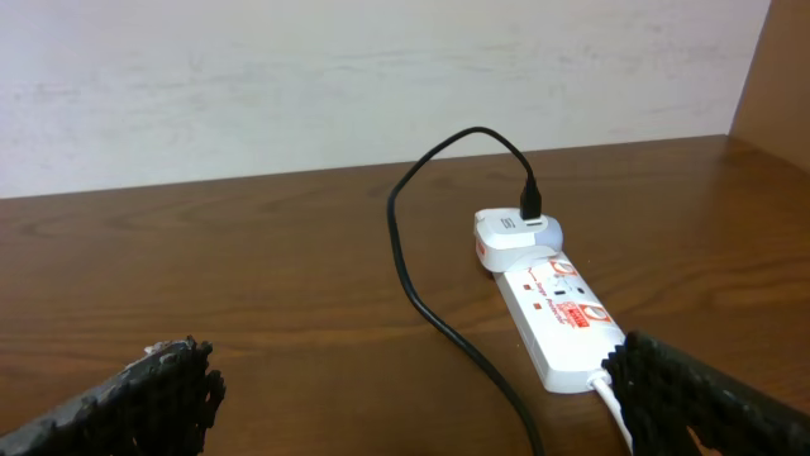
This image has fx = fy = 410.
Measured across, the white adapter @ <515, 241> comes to 5.1 cm.
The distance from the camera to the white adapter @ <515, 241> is 33.5 cm.
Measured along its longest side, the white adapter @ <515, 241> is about 7.1 cm.
